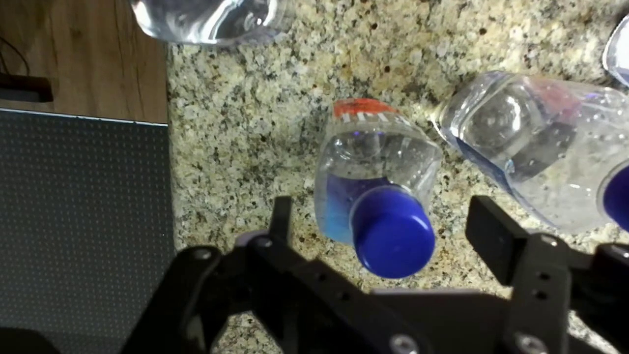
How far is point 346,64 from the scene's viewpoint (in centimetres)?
28.3

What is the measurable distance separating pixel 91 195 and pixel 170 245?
327mm

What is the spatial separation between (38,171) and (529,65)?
151.1 centimetres

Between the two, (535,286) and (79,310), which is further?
(79,310)

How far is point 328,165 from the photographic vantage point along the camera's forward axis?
18.1 centimetres

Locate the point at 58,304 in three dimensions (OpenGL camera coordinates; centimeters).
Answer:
(-104.6, -51.1, -146.0)

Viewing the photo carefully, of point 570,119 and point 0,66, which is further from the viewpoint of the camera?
point 0,66

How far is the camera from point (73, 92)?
3.821 ft

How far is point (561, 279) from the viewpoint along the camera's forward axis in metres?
0.092

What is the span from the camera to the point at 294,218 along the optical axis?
0.331m

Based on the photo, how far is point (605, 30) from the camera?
26.9cm

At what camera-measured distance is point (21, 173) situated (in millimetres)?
1271

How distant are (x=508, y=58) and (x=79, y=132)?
1331 millimetres

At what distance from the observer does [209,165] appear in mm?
316

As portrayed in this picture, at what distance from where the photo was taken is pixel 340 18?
272 millimetres

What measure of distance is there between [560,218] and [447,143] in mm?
138

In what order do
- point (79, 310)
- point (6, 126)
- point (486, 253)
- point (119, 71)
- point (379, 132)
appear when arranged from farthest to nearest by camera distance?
point (79, 310), point (6, 126), point (119, 71), point (379, 132), point (486, 253)

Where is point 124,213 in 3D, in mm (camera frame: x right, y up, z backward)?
(-699, -130, -1311)

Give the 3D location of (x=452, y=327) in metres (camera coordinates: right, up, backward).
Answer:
(0.032, -0.035, -0.084)

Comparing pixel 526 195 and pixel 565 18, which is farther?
pixel 565 18

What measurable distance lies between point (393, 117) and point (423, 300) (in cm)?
13.1

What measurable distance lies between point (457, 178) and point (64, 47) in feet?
4.187

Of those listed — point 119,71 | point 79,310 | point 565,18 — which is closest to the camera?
point 565,18
